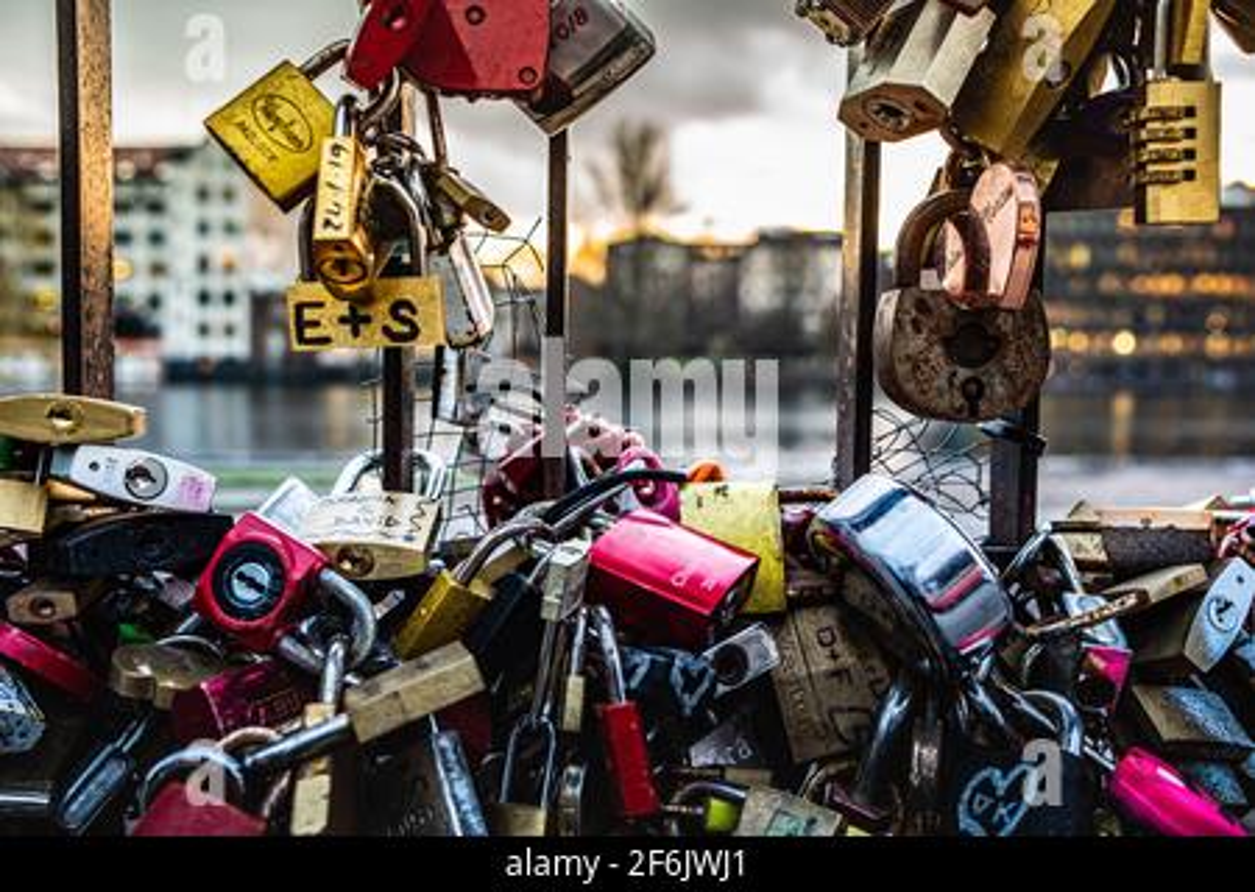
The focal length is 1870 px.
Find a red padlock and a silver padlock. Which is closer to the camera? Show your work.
Red padlock: pixel (623, 731), depth: about 58.0 cm
Silver padlock: pixel (135, 478), depth: about 65.4 cm
Comparison: 58.0 < 65.4
Closer: red padlock
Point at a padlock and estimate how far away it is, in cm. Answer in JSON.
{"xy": [955, 335], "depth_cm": 65.2}
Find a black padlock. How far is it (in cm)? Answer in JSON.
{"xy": [135, 544], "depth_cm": 64.2}
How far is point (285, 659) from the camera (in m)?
0.607
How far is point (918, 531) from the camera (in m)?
0.615
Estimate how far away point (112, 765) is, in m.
0.610
